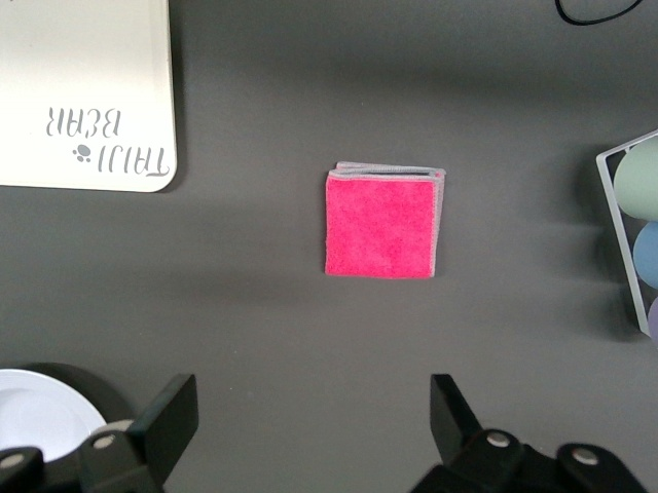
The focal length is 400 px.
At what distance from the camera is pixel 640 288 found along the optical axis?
1.415 feet

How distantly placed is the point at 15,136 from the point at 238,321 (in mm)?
316

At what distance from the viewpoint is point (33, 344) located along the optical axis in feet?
1.626

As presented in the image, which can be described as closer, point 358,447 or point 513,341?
point 513,341

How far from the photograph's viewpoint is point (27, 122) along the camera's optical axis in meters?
0.424

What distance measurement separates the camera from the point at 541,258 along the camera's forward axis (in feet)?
1.459

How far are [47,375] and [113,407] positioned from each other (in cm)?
9.2

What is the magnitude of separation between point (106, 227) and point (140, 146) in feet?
0.342

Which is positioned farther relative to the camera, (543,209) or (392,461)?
(392,461)

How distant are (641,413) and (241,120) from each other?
23.35 inches

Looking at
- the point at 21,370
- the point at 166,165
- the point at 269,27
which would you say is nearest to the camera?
the point at 269,27

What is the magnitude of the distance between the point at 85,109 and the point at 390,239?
0.353 metres

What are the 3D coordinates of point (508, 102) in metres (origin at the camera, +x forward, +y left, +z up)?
(0.404, -0.180, 0.149)

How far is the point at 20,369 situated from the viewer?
1.660ft

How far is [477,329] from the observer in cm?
46.9

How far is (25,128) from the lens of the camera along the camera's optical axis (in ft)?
1.396

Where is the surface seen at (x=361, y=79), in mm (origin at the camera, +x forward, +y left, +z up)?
(404, -30, 172)

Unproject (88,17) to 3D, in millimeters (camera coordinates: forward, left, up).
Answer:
(397, 245, 232)

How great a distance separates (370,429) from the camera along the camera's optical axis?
50.9 cm

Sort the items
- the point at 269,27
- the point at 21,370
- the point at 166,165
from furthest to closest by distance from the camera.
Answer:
the point at 21,370 > the point at 166,165 > the point at 269,27

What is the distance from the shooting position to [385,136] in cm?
41.7

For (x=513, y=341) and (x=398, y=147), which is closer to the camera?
(x=398, y=147)

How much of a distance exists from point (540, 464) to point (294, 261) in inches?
14.51
